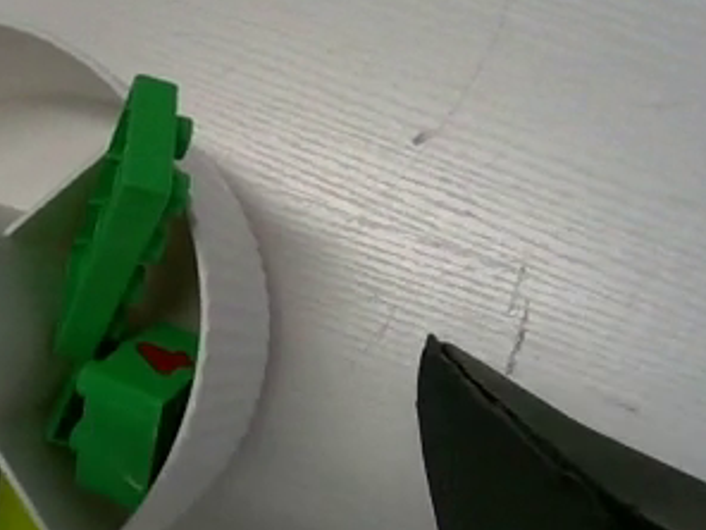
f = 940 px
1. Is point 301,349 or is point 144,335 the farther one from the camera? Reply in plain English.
Of the two, point 301,349 and point 144,335, the farther is point 301,349.
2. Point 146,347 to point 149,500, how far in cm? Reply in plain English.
The direct distance between point 146,347 and point 149,500 works out to 3.6 centimeters.
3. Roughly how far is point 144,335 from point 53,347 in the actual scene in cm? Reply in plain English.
Measured in 3D, the distance from point 144,335 to point 53,347 is 2.2 centimeters.
